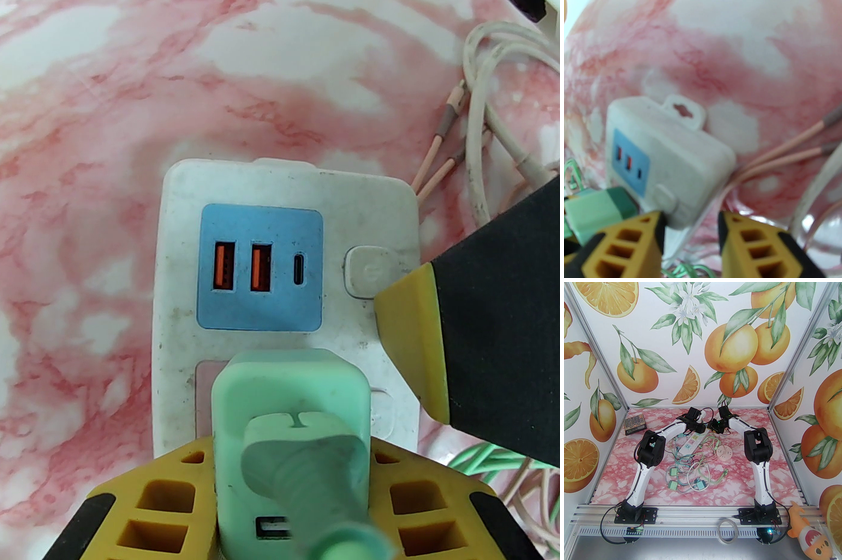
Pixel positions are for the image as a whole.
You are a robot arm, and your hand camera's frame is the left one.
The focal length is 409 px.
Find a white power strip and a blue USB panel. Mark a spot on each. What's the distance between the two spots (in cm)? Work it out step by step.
White power strip: at (276, 191), depth ≈ 11.3 cm
Blue USB panel: at (259, 266), depth ≈ 10.9 cm
Difference in the image plane ≈ 2.1 cm
Depth difference = 11.3 − 10.9 = 0.4 cm
Total distance = √(difference in the image plane² + depth difference²) = √(2.1² + 0.4²) = 2.1 cm
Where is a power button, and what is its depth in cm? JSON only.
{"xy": [367, 272], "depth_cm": 11.3}
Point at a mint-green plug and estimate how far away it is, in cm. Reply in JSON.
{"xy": [288, 402], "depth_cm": 6.2}
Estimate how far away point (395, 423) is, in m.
0.109
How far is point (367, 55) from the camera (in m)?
0.165
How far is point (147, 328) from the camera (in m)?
0.128
